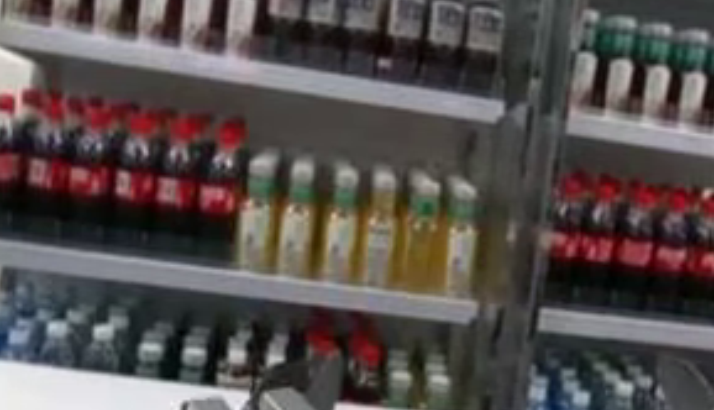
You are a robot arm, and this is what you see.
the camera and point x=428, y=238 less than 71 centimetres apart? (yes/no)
no

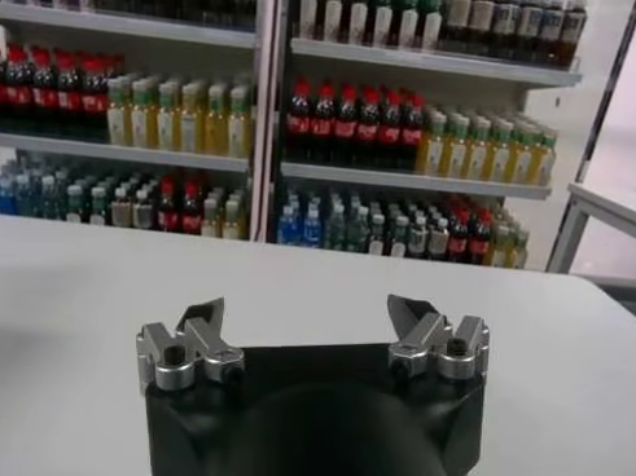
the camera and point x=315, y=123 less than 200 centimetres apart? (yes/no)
yes

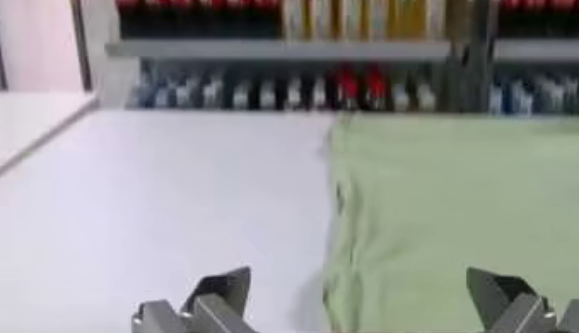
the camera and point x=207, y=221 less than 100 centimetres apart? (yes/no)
yes

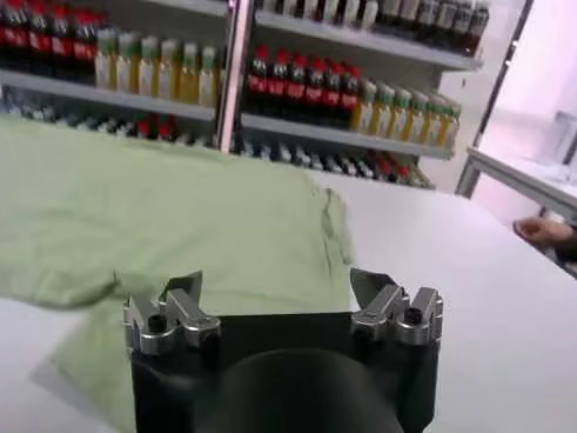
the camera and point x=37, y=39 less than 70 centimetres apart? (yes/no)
no

